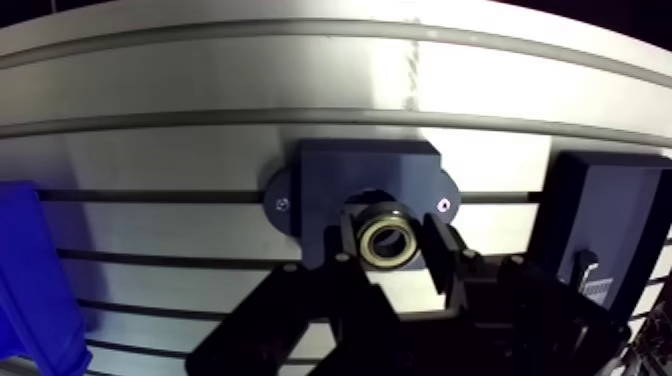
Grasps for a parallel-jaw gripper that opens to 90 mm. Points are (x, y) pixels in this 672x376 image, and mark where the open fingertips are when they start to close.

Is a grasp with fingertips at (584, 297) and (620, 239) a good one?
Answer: No

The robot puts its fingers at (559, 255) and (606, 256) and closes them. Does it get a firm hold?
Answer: Yes

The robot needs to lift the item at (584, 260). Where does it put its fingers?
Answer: [[567, 291], [595, 236]]

